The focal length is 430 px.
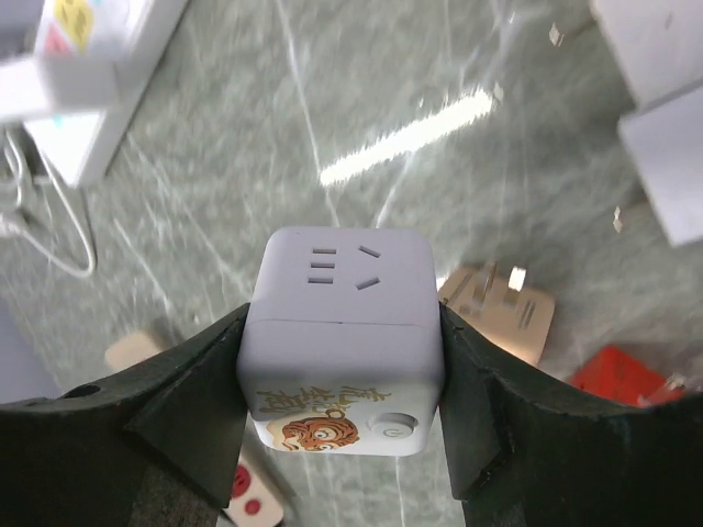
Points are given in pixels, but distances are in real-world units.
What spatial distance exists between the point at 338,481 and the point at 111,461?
39.4cm

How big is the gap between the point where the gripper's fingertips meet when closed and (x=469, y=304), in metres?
0.089

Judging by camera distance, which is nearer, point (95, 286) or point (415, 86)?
point (415, 86)

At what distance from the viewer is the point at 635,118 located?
0.159 metres

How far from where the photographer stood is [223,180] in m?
0.321

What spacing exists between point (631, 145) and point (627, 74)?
0.025m

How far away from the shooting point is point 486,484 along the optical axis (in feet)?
0.279

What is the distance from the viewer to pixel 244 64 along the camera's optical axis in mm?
270

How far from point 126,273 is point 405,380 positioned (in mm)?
428

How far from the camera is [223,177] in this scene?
321 mm

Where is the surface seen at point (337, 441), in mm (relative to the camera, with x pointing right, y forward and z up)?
(-7, 131, -55)

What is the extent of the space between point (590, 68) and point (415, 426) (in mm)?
165

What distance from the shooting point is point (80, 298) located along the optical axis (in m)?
0.534

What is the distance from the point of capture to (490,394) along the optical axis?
81 millimetres

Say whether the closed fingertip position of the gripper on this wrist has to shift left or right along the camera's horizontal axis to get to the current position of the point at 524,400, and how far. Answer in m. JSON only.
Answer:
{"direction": "right", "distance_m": 0.032}

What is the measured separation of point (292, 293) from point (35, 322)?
718 mm

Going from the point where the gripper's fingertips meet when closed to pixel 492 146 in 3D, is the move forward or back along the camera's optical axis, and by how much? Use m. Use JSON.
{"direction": "forward", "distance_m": 0.066}

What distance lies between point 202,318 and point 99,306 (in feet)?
0.641

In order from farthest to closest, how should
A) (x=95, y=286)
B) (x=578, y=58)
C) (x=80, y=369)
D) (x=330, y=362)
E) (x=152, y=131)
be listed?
(x=80, y=369) > (x=95, y=286) > (x=152, y=131) > (x=578, y=58) > (x=330, y=362)

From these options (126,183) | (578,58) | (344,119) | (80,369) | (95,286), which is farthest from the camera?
(80,369)

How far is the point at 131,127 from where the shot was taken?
1.150ft

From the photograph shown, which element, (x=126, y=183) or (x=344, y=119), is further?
(x=126, y=183)

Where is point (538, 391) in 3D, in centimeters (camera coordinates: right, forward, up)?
(3.2, 7.7, -2.3)

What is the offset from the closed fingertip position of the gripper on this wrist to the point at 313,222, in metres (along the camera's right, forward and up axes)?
(-0.026, 0.145, 0.045)

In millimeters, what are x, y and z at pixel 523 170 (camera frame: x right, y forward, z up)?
(81, 213, 45)

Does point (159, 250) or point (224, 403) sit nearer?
point (224, 403)

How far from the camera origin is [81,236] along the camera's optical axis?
458 millimetres
